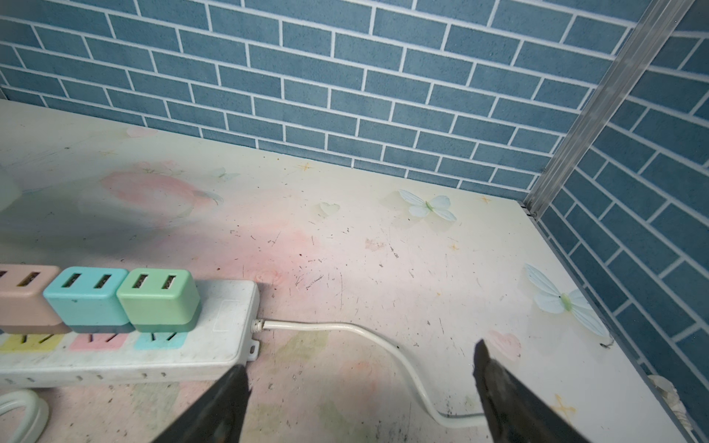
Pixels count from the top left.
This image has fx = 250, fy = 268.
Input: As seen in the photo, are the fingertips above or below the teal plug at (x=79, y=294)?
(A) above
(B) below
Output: B
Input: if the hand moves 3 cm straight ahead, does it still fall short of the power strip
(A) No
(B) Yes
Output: B
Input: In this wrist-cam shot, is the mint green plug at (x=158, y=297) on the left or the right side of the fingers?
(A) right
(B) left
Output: B
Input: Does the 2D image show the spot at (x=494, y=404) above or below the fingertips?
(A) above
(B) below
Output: B
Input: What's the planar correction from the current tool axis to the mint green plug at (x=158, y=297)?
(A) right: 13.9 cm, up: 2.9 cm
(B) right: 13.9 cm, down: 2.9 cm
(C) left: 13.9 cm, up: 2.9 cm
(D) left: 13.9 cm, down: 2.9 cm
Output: D
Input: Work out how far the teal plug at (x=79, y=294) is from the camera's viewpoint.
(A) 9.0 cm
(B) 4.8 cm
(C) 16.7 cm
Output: C
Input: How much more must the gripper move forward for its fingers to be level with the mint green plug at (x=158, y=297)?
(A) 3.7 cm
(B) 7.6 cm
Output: B
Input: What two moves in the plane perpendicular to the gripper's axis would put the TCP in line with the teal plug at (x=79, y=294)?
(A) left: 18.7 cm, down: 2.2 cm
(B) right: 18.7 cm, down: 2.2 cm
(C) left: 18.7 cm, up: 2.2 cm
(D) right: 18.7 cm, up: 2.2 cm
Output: A
